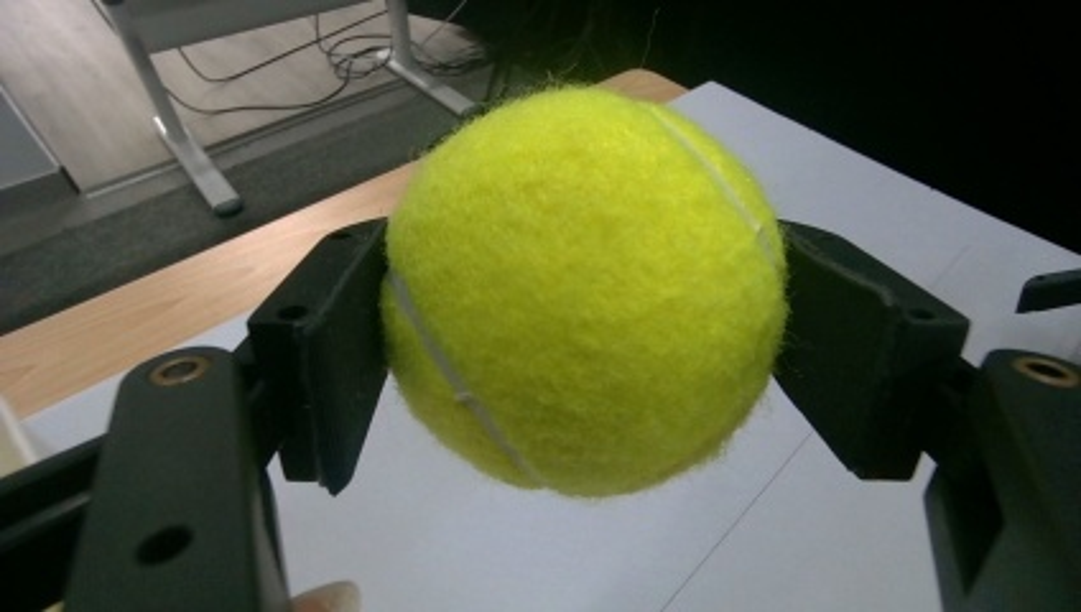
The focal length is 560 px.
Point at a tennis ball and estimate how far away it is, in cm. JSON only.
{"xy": [582, 299], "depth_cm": 8.0}
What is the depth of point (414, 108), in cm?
186.2
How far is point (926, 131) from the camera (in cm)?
96.1
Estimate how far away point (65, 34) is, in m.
2.049
